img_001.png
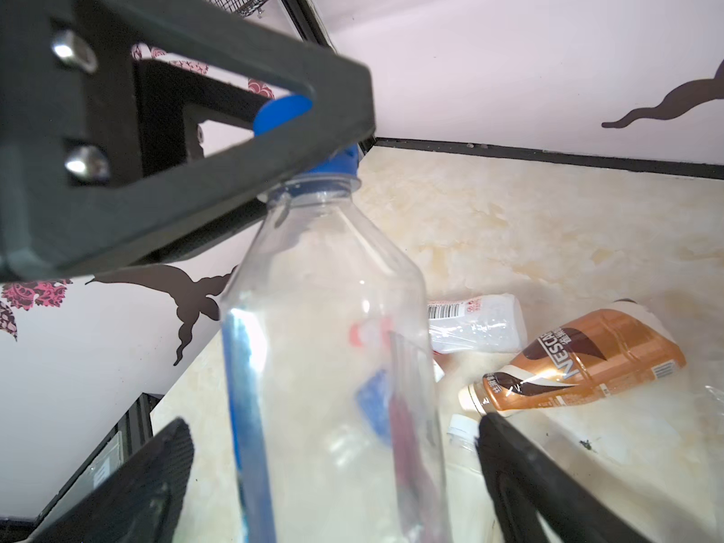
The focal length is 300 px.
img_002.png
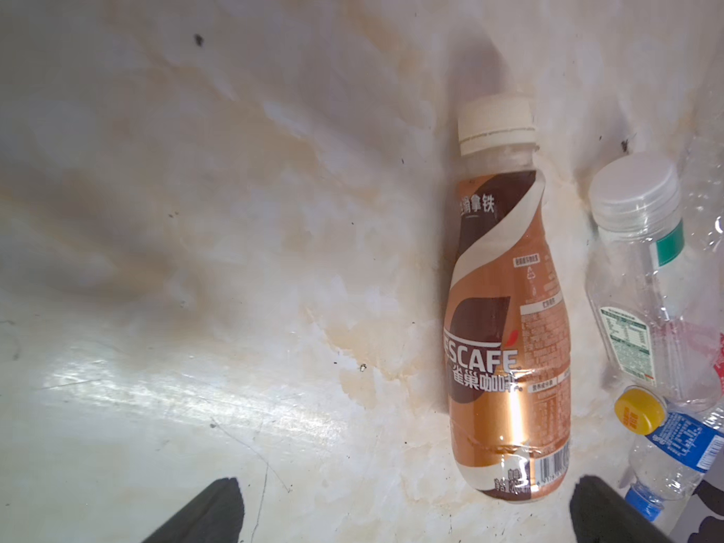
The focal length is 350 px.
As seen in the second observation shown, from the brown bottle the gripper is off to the left.
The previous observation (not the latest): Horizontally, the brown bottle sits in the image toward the right.
